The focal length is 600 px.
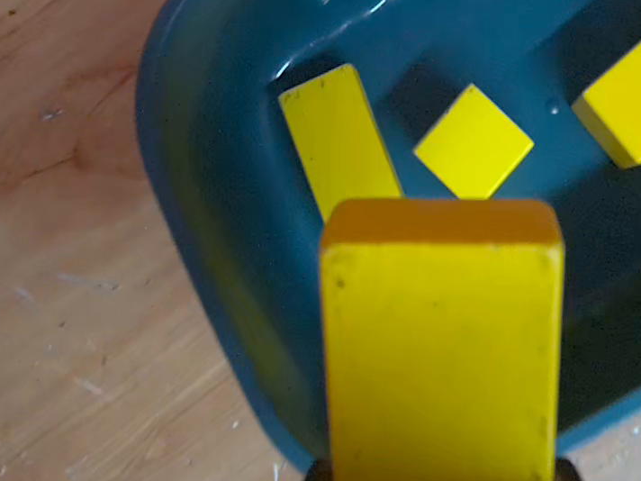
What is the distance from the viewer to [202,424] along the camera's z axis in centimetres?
25.7

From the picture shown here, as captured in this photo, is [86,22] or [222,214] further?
[86,22]

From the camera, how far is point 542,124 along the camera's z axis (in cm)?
21.5

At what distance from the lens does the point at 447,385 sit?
0.076 meters

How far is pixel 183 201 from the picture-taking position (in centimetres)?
18.8

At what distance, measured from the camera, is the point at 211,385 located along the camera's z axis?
255 mm

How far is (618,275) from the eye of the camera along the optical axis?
0.691ft

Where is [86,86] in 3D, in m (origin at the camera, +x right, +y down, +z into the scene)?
(-0.092, -0.061, 0.265)

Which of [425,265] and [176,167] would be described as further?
[176,167]

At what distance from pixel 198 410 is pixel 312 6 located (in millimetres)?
150

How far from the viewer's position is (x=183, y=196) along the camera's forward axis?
0.621ft

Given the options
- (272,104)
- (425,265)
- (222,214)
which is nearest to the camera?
(425,265)

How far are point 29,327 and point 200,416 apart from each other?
77 millimetres

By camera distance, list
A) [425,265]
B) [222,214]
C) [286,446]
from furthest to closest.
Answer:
[222,214]
[286,446]
[425,265]

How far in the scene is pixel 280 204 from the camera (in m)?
0.239

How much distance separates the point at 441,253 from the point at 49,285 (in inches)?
9.18

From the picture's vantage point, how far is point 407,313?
74mm

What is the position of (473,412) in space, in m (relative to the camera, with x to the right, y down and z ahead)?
(0.020, 0.020, 0.077)

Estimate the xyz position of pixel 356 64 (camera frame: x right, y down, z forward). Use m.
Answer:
(0.015, -0.065, 0.232)

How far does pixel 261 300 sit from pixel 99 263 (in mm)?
93

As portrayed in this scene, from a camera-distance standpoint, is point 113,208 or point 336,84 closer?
point 336,84

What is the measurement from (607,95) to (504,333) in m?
0.142

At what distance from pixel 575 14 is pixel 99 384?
8.99 inches
